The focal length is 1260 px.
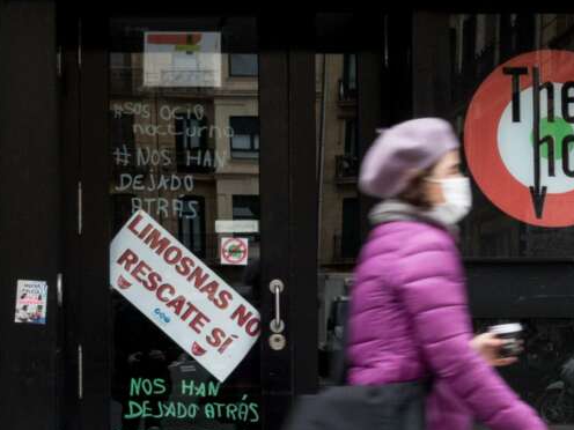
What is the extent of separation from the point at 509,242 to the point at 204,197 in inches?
62.9

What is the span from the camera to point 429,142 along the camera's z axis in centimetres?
387

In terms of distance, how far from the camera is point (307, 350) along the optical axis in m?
6.58

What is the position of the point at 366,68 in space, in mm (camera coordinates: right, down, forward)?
(419, -778, 6793)

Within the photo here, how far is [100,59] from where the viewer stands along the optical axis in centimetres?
660

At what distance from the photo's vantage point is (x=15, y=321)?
237 inches

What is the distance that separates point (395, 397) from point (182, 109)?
329cm

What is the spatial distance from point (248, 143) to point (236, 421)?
57.9 inches

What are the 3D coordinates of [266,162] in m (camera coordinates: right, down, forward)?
(-0.11, -0.28, 6.65)

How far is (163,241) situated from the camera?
661cm

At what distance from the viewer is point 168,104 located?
22.0 feet

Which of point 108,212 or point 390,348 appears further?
point 108,212

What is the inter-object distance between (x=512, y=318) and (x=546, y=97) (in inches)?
46.5

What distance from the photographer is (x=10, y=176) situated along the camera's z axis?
6.10m

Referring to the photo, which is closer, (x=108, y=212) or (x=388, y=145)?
(x=388, y=145)

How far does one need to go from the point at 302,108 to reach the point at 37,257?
1.63 metres

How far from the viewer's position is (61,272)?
642cm

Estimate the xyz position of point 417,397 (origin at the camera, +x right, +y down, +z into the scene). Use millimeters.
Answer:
(387, 544, 3776)

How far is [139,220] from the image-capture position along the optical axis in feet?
21.7

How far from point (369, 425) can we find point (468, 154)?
3136 millimetres
